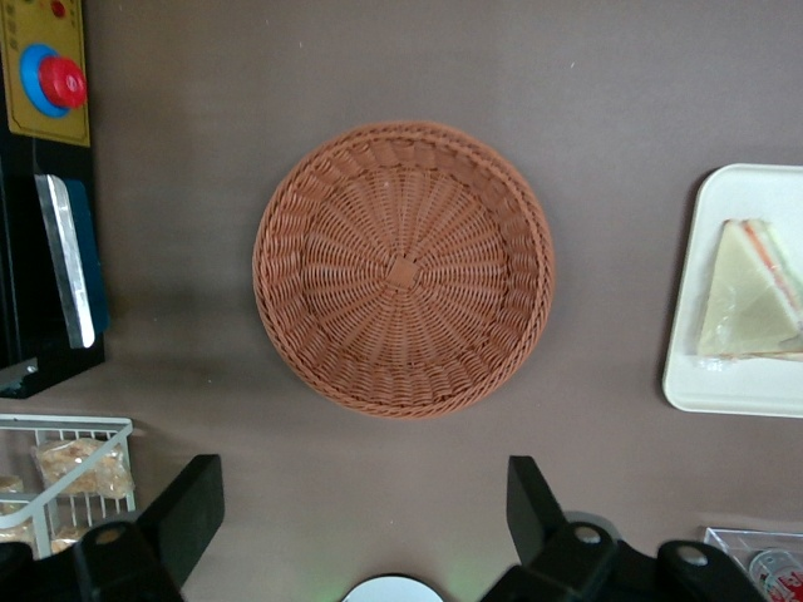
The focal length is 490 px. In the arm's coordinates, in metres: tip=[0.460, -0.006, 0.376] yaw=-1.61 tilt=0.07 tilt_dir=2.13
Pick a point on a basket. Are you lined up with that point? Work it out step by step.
Basket: pixel (402, 267)
Spot straight below the gripper: (411, 286)
Error right in the picture ≈ -0.010 m
Error up in the picture ≈ 0.020 m
Picture right, in the arm's axes = (cos(yaw), sin(yaw)) = (cos(-1.61), sin(-1.61)) = (-0.039, -0.999)
Picture up, in the arm's axes = (-sin(yaw), cos(yaw)) = (0.999, -0.039)
Move = error right × picture right + error up × picture up = -0.010 × (-0.039, -0.999) + 0.020 × (0.999, -0.039) = (0.020, 0.009) m
New position = tip + move = (0.460, -0.006) + (0.020, 0.009) = (0.480, 0.003) m
Length of the move = √(0.020² + 0.009²) = 0.022 m
Lined up (within 0.02 m)? 0.022 ≥ 0.02, so no
